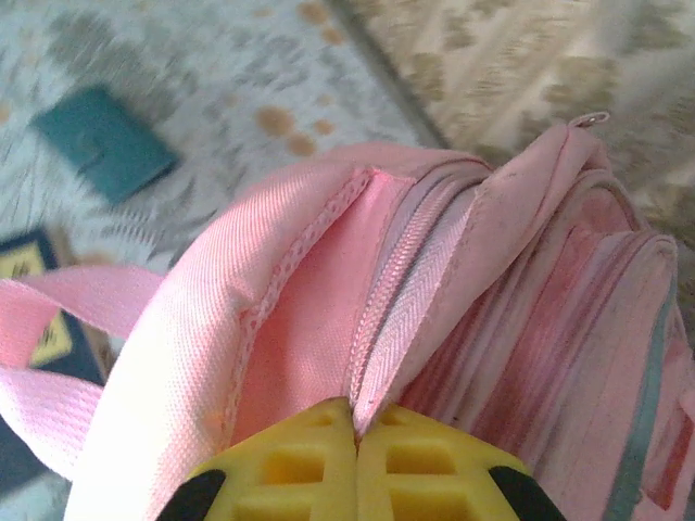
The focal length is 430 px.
What's the distance to pixel x=64, y=66 from the camera position, in cm? Roughly is fine.
around 41cm
Estimate the camera's range to pixel x=286, y=378. (in cm) Roughly is fine.
around 10cm
Which of these two is further from the camera: pixel x=213, y=423, pixel x=220, y=20?
pixel x=220, y=20
Verify: pixel x=65, y=498 has smaller depth from the camera than pixel x=266, y=490.
no
Tell me the distance from the viewpoint to pixel x=493, y=145. (in cm) Roughly is fine.
around 49cm
